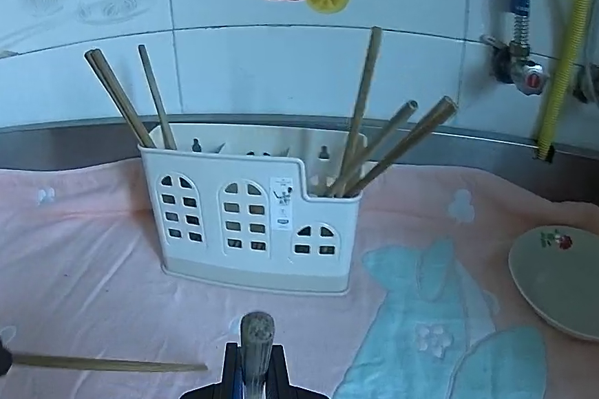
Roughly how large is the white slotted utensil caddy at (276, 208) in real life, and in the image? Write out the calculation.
Real span ≈ 18.7 cm
Endpoints: (152, 203), (357, 212)
Span in pixels = sqrt((357 - 152)^2 + (212 - 203)^2) = 205 px
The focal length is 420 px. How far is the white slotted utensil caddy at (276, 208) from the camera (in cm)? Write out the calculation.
Distance from the camera = focal length * real span / span in pixels = 420 * 18.7 / 205 = 38.3 cm
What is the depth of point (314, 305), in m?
0.392
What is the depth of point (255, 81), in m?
0.463
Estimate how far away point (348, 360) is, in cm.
33.8
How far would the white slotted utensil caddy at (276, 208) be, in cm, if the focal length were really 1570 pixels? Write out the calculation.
Distance from the camera = focal length * real span / span in pixels = 1570 * 18.7 / 205 = 143.2 cm
